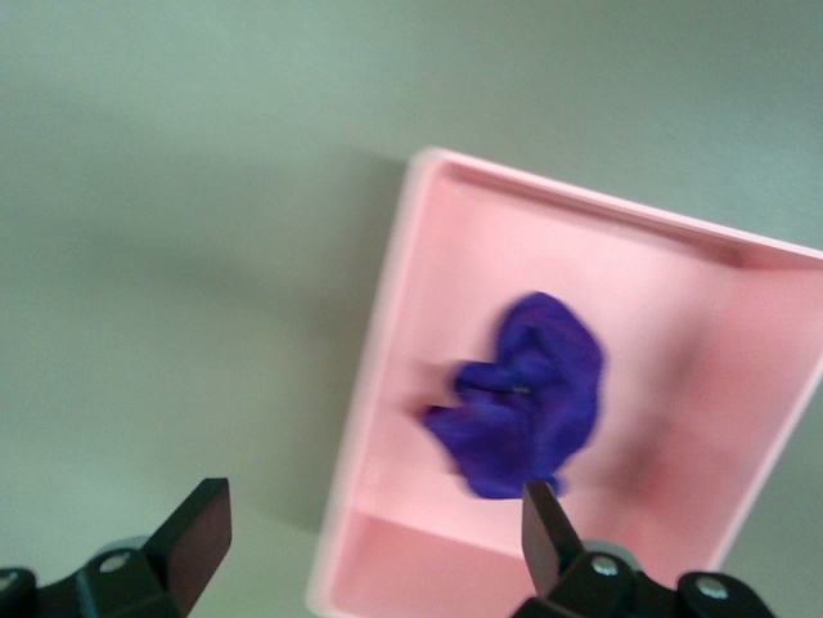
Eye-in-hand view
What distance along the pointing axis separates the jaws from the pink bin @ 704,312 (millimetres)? 198 millimetres more.
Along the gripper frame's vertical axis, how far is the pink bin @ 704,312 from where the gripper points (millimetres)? It's 36 millimetres up.
